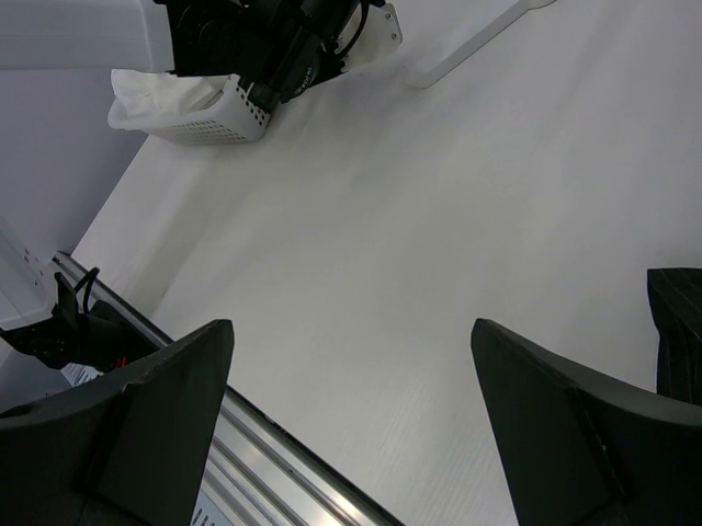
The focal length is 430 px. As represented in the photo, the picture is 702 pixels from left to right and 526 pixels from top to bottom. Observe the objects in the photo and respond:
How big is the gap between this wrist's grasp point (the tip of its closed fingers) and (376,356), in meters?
0.277

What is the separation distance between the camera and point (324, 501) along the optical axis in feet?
1.268

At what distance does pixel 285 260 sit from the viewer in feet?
1.691

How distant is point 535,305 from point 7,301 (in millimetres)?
512

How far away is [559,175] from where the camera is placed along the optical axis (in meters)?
0.399

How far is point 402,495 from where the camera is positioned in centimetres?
36.0

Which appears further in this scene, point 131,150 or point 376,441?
point 131,150

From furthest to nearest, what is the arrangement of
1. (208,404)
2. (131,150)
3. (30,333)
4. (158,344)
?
(131,150) → (158,344) → (30,333) → (208,404)

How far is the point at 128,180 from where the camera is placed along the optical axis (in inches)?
29.80

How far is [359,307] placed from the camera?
44.6 centimetres

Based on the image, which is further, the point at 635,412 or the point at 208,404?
the point at 208,404

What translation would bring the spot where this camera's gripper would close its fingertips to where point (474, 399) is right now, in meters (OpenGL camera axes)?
(0.102, -0.092, -0.213)

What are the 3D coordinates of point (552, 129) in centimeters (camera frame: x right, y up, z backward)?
(19.4, 13.6, -42.0)

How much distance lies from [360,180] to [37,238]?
0.620 meters

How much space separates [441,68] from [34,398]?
2.488ft

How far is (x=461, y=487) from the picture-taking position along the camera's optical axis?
0.342 m

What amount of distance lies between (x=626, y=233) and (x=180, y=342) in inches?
14.39

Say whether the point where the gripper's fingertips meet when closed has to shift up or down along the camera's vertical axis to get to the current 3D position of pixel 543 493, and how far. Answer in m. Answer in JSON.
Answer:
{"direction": "down", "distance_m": 0.031}

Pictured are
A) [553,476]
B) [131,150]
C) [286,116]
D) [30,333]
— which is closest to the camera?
[553,476]

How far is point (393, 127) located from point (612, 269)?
0.289 m

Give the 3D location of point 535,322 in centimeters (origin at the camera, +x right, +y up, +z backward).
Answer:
(15.2, -4.7, -36.2)

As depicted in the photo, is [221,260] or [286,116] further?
[286,116]

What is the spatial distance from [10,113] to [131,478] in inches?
31.74

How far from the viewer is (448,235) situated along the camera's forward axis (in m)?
0.429

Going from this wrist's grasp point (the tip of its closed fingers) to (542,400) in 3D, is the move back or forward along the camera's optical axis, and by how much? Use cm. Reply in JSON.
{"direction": "back", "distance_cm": 5.5}

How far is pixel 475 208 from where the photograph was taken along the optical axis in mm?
427

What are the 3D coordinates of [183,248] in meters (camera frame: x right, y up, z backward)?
(-0.246, 0.028, -0.614)
